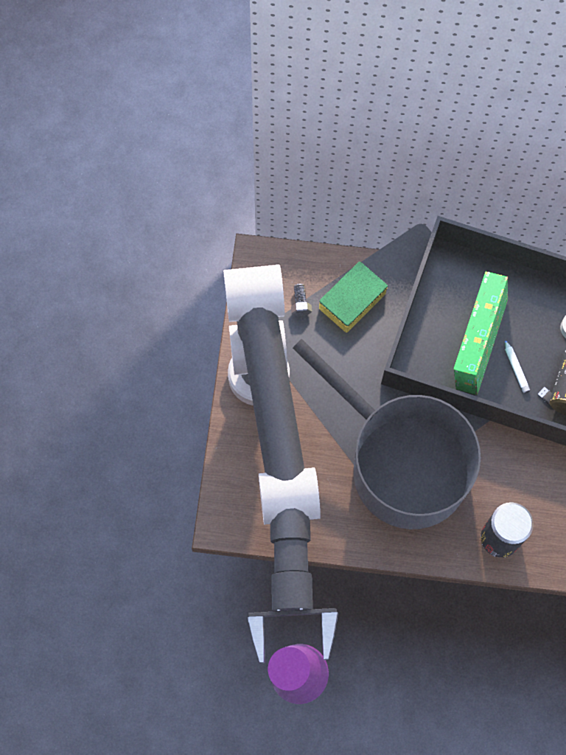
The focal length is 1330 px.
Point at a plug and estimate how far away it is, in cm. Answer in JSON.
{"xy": [545, 395], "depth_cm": 227.4}
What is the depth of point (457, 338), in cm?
231.3
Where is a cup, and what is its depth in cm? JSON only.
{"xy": [298, 673], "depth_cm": 192.4}
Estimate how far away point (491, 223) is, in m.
2.919
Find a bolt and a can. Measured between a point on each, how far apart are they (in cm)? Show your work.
Bolt: pixel (301, 302), depth ≈ 230.1 cm
Can: pixel (506, 529), depth ≈ 208.5 cm
Offset across the image ≈ 48.7 cm
Depth offset = 230.1 - 208.5 = 21.6 cm
Distance = √(offset across the image² + depth offset²) = √(48.7² + 21.6²) = 53.3 cm
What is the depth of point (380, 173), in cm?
275.9
